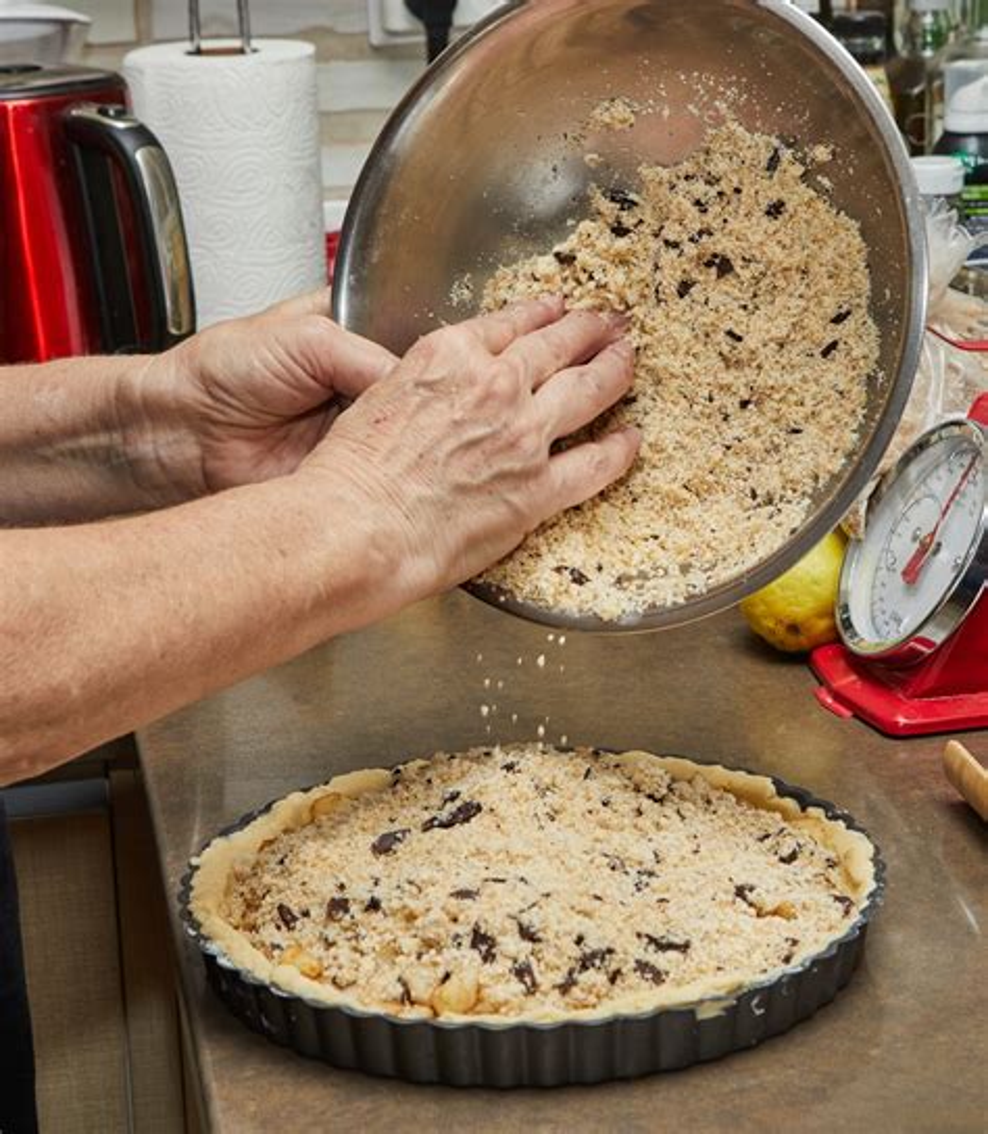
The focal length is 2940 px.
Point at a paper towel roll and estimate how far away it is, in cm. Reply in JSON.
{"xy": [240, 165], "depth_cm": 192.4}
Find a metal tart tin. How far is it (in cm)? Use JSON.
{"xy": [542, 1039], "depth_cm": 117.6}
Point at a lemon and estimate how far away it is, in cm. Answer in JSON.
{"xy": [801, 601], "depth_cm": 155.1}
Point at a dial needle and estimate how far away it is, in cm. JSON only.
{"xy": [934, 530], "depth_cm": 149.3}
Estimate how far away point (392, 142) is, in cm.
136.5
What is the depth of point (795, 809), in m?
1.342
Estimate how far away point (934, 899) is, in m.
1.315
